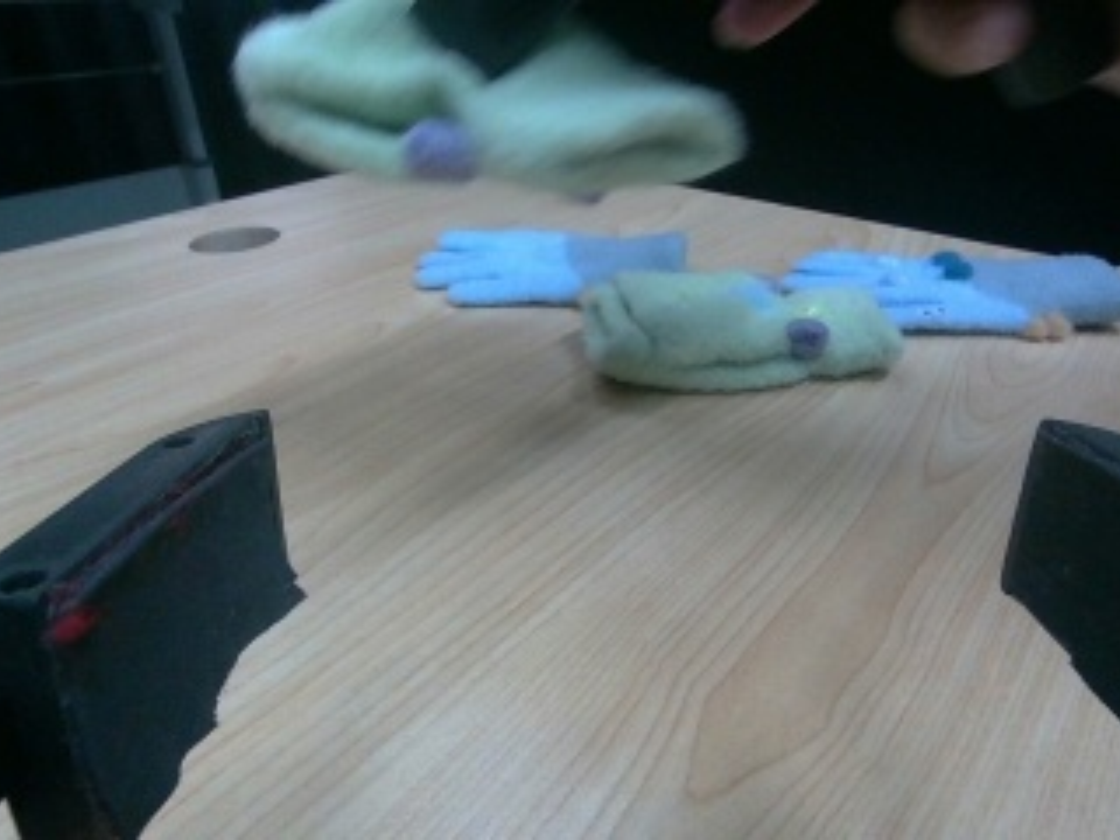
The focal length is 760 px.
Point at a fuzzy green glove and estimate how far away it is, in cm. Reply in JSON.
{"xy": [684, 330], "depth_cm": 26.3}
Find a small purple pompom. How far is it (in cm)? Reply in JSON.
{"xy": [435, 141], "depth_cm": 15.9}
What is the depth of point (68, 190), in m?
1.428
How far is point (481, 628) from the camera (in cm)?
17.8
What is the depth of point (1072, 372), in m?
0.283
